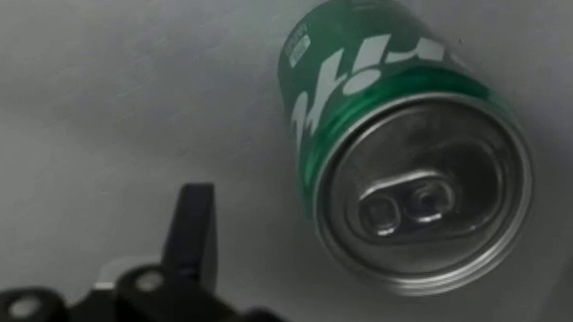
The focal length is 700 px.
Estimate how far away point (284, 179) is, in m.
0.28
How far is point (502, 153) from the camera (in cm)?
16.5
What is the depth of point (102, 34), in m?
0.25
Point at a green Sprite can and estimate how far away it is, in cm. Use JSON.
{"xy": [414, 162], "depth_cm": 16.4}
